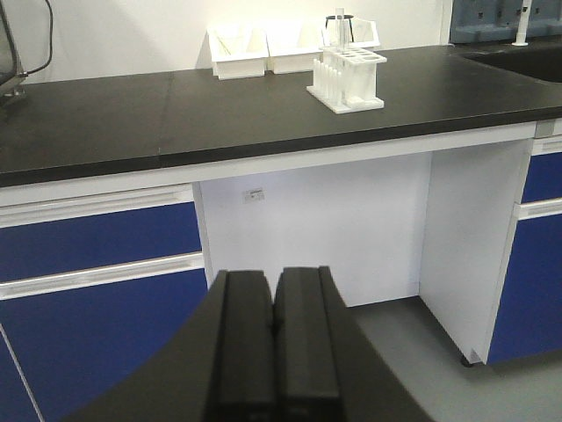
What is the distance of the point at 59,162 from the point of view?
710 millimetres

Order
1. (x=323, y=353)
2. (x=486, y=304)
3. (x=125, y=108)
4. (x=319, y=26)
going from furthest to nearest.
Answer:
(x=319, y=26) → (x=486, y=304) → (x=125, y=108) → (x=323, y=353)

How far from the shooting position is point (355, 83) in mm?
864

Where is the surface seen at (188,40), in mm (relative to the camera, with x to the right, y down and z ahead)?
(-257, -467, 1339)

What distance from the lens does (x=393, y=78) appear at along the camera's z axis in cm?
106.5

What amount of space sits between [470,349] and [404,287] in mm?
290

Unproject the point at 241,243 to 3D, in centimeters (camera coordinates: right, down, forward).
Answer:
(-8.5, 14.8, 124.7)

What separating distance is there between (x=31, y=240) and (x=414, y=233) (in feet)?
3.431

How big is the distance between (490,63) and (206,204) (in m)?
0.935

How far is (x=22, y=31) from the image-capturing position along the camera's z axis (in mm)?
1234

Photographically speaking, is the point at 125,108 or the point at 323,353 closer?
the point at 323,353

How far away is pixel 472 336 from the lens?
1160 mm

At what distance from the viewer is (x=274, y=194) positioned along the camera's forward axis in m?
1.197

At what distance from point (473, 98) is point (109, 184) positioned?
715 mm

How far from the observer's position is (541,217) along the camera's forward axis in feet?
3.028

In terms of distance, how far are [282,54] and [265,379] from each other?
117.3cm

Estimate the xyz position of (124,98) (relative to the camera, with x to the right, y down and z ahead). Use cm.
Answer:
(-36.1, -22.9, 106.4)

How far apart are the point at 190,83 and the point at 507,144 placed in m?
0.788

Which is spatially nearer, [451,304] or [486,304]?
[486,304]

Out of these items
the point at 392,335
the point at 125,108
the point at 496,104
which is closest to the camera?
the point at 496,104

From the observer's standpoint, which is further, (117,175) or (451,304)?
(451,304)

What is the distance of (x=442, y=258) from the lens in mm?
1259

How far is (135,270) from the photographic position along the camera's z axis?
2.660ft
